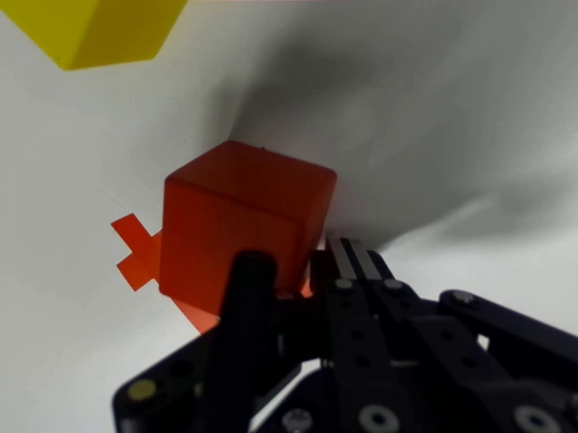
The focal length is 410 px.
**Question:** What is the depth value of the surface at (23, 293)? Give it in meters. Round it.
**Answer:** 0.27 m.

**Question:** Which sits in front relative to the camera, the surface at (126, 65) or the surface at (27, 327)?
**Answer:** The surface at (126, 65).

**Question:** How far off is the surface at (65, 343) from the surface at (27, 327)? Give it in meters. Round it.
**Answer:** 0.04 m.

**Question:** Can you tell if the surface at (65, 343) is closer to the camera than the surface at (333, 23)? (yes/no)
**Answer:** No.

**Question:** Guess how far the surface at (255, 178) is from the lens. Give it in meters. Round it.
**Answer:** 0.14 m.

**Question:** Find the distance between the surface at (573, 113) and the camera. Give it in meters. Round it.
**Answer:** 0.13 m.

